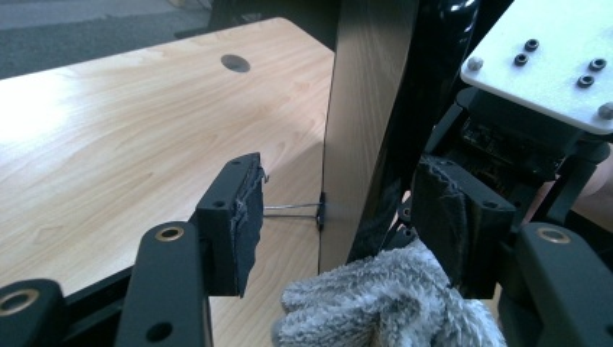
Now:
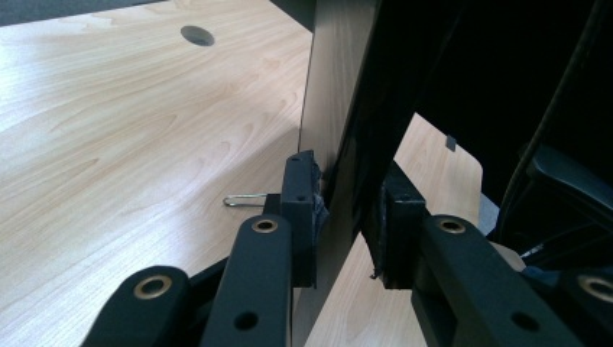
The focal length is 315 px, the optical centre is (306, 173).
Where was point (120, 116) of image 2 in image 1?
[170, 136]
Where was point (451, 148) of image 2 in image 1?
hidden
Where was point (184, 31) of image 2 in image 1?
[223, 59]
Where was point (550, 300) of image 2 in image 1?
on the gripper
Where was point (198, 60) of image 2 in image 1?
[236, 85]
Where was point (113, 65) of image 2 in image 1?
[164, 92]
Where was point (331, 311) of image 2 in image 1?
hidden
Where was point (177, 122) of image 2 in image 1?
[217, 140]
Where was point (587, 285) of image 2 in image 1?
on the gripper
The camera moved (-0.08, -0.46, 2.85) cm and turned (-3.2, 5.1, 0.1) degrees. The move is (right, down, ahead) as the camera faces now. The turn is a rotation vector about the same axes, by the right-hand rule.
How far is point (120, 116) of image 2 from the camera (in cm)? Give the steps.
In image 1: (170, 136)
Lens distortion: small
Without the rotation = (170, 136) rotated by (3.2, -5.1, -0.1) degrees = (134, 116)
Shift in x = 134 - 120 = 14 px
Pixels from centre = 134 - 306 = -172 px
Depth = (focal length * move right - pixels from centre * move ahead) / shift = (315 * (-0.08) - (-172) * 2.85) / 14 = (-25.2 - (-490.2)) / 14 = 465 / 14 = 33.2 cm
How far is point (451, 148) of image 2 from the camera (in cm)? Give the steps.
In image 1: hidden, so can't triangulate
Depth by eye ~ 60.2 cm
